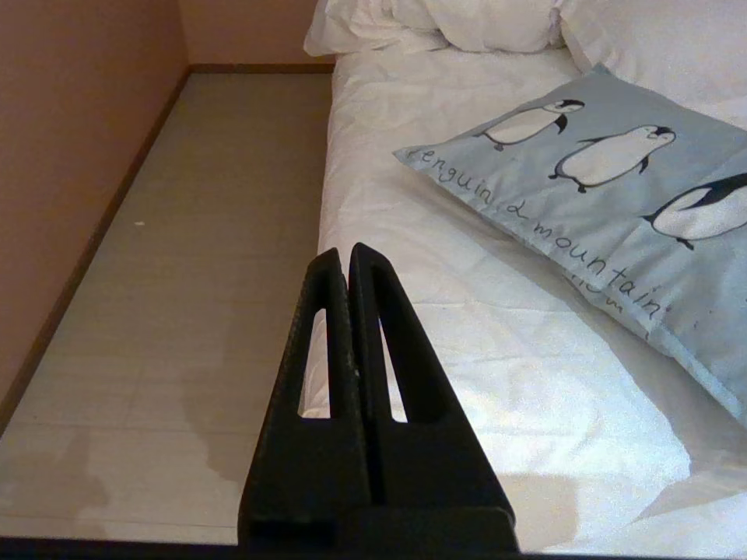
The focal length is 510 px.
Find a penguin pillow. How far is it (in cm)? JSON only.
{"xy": [633, 187], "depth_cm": 52.5}
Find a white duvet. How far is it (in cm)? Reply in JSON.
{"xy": [637, 475], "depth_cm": 47.8}
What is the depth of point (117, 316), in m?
1.342
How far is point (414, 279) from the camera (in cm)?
60.6
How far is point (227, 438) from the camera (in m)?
1.100
